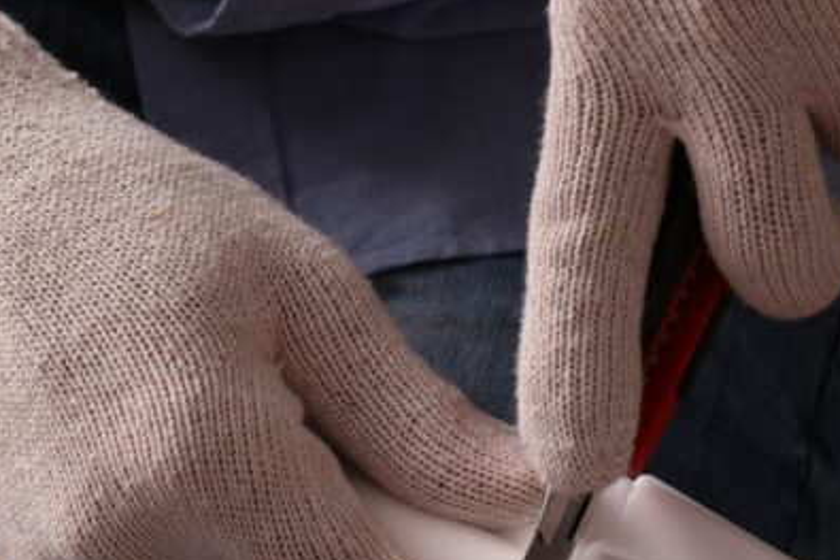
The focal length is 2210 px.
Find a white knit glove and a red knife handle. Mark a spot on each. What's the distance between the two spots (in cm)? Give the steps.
White knit glove: at (130, 341), depth ≈ 43.2 cm
Red knife handle: at (677, 307), depth ≈ 44.5 cm
Difference across the image ≈ 10.7 cm
Depth difference = 44.5 − 43.2 = 1.3 cm
Distance = √(difference across the image² + depth difference²) = √(10.7² + 1.3²) = 10.8 cm
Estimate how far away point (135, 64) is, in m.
0.517
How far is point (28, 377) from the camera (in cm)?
43.5
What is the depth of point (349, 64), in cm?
50.9
